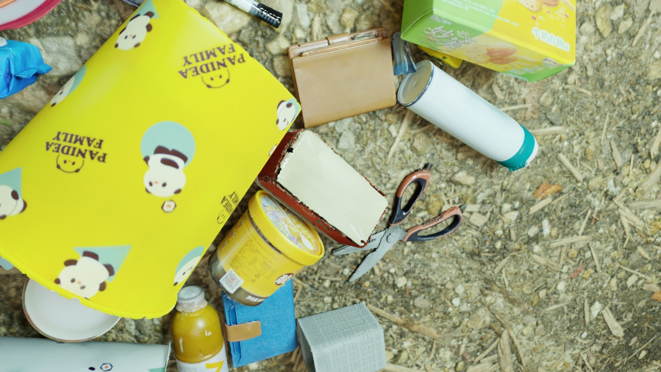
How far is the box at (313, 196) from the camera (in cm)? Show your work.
Edge pixels: (275, 148), (377, 225)
Actual size across the view: about 16.5 cm
Size in the image = sqrt((377 - 275)^2 + (225 - 148)^2) = 128 px
Focal length: about 470 px
Depth = focal length * actual size / size in the image = 470 * 16.5 / 128 = 60.6 cm
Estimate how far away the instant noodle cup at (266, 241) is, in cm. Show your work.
Edge pixels: (295, 215), (232, 299)
Actual size across the view: about 13.8 cm
Size in the image = sqrt((295 - 232)^2 + (299 - 215)^2) = 105 px
Depth = focal length * actual size / size in the image = 470 * 13.8 / 105 = 61.8 cm
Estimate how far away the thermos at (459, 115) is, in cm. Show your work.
Edge pixels: (404, 76), (529, 162)
Actual size across the view: about 21.3 cm
Size in the image = sqrt((529 - 404)^2 + (162 - 76)^2) = 152 px
Depth = focal length * actual size / size in the image = 470 * 21.3 / 152 = 65.9 cm
